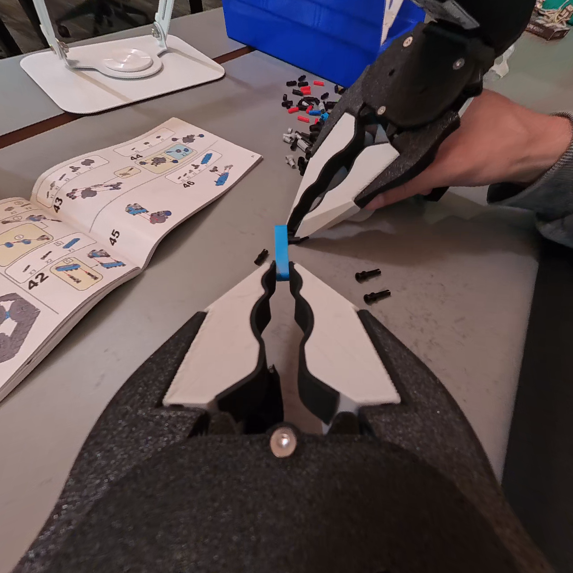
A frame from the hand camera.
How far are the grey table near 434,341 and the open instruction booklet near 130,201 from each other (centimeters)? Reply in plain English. The distance separating the grey table near 434,341 and the open instruction booklet near 130,201 is roughly 27.8cm.
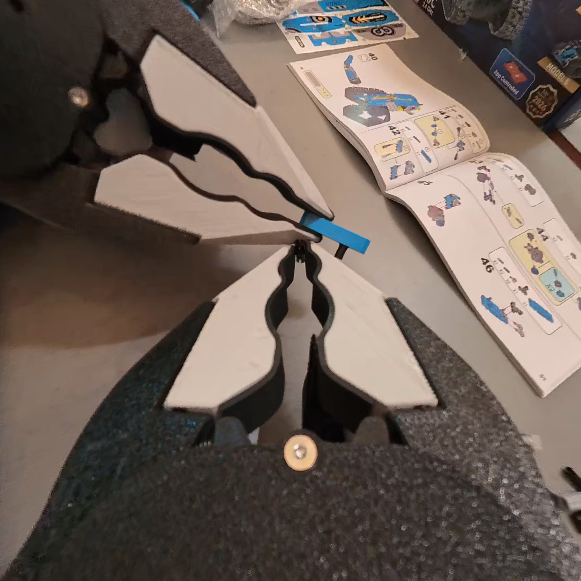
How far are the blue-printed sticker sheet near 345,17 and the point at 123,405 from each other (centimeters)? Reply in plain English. The distance separating the blue-printed sticker sheet near 345,17 and the point at 123,405 is roughly 46.4cm.
